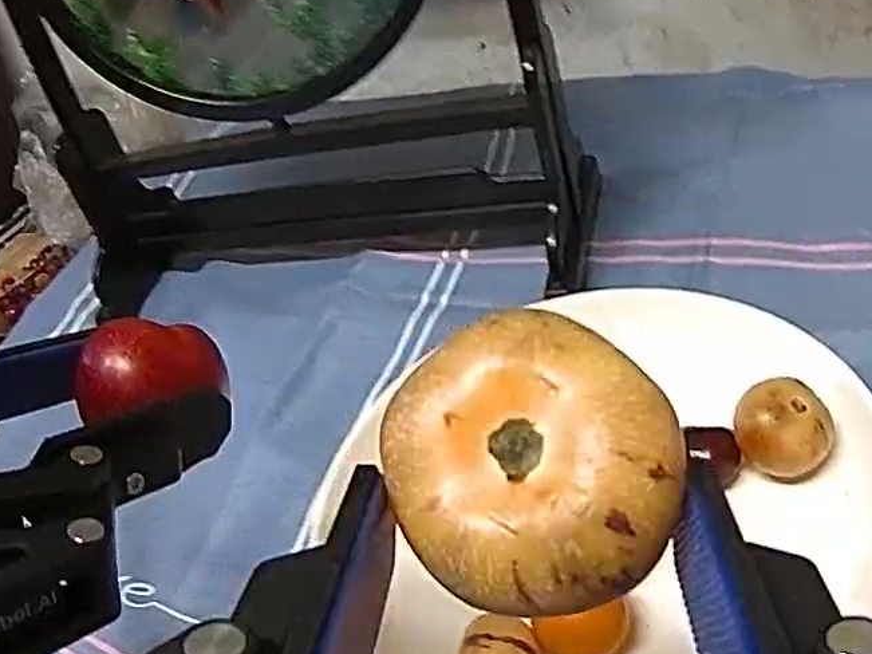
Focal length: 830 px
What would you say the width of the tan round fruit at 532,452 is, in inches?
1.6 in
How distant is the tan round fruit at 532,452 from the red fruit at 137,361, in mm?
125 mm
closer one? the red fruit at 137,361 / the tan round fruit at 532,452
The tan round fruit
